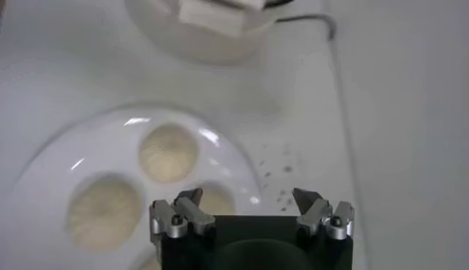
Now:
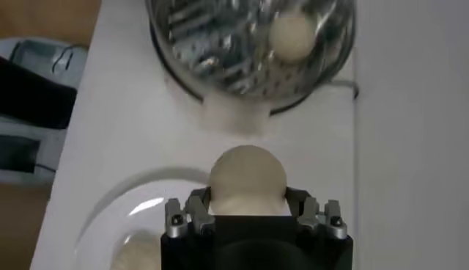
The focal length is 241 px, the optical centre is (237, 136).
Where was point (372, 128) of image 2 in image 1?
[408, 21]
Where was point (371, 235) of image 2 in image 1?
[422, 140]
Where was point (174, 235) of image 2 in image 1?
on the gripper
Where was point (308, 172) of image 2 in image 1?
[337, 79]
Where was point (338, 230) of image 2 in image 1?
on the gripper
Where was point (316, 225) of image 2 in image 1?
on the gripper
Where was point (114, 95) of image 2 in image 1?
out of view
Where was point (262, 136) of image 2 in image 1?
[280, 39]
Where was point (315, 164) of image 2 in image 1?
[344, 71]
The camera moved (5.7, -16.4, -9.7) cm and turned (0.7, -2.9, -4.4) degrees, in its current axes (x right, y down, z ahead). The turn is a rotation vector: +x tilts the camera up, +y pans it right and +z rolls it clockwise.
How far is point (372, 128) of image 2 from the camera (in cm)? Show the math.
Same point in image 1: (408, 21)
Lens distortion: small
With the camera's turn undone = (408, 21) rotated by (-0.7, 2.9, 4.4) degrees = (435, 35)
Disparity in y = 35 − 128 = -93 px
Pixels from centre = 35 − 136 = -101 px
Depth = (focal length × move down − pixels from centre × move ahead) / disparity = (241 × (-16.4) − (-101) × (-9.7)) / (-93) = (-3952.4 − 979.7) / (-93) = -4932.1 / (-93) = 53.0 cm
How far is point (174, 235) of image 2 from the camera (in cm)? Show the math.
Same point in image 1: it moves with the camera, so can't triangulate
Estimated depth ≈ 14.1 cm
